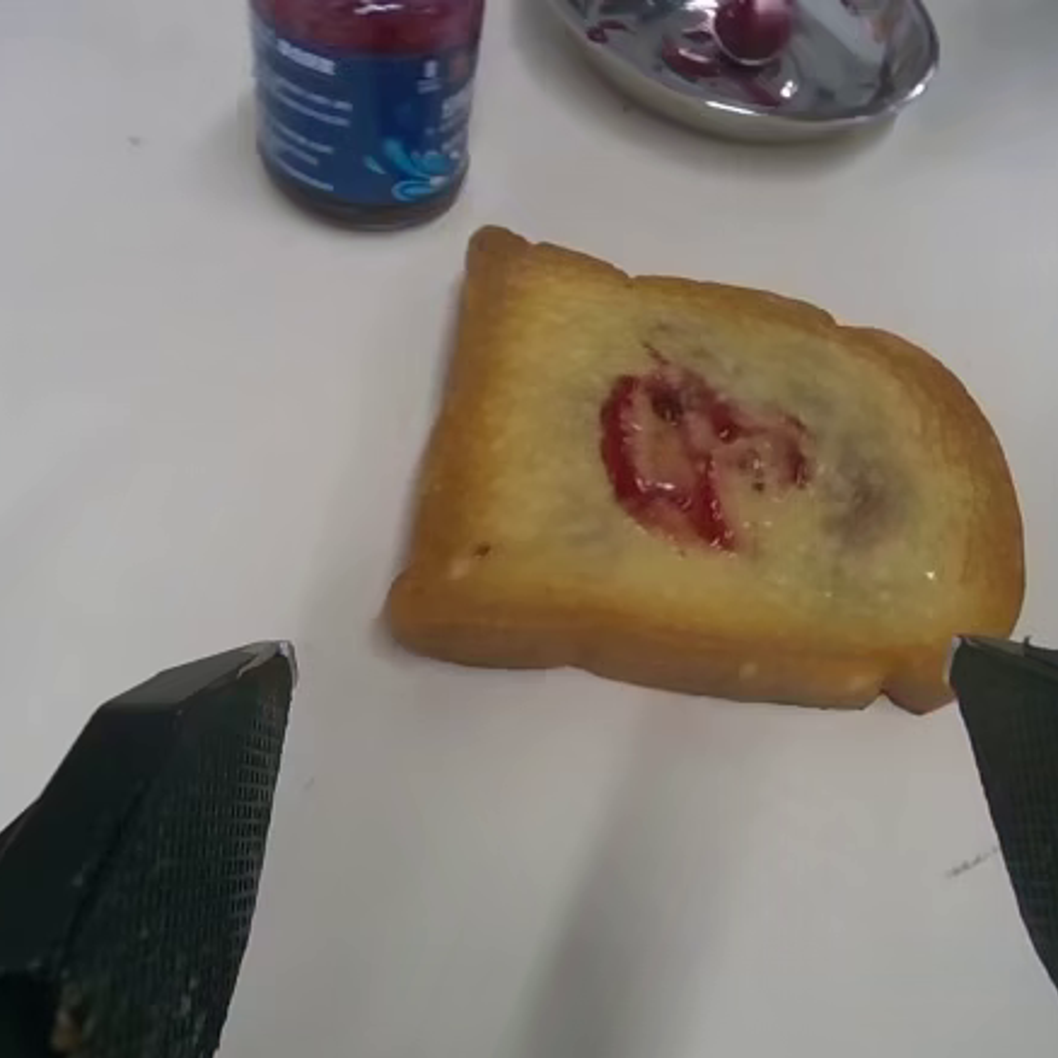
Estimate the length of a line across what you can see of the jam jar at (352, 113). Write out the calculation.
Actual size ~ 5.3 cm
Endpoints: (259, 113), (469, 113)
Size in pixels = 469 - 259 = 210 px
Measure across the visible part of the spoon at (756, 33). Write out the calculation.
Actual size ~ 2.7 cm
Endpoints: (713, 33), (791, 33)
Size in pixels = 791 - 713 = 78 px
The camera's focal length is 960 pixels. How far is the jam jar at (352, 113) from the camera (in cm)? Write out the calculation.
Distance = focal length * actual size / size in pixels = 960 * 5.3 / 210 = 24.2 cm
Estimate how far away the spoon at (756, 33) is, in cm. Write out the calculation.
Distance = focal length * actual size / size in pixels = 960 * 2.7 / 78 = 33.2 cm
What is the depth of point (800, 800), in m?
0.197
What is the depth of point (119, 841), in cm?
6.4
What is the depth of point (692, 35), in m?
0.338
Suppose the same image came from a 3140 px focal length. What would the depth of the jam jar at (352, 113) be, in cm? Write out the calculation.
Distance = focal length * actual size / size in pixels = 3140 * 5.3 / 210 = 79.2 cm
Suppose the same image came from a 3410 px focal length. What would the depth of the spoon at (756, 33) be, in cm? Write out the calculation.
Distance = focal length * actual size / size in pixels = 3410 * 2.7 / 78 = 118.0 cm
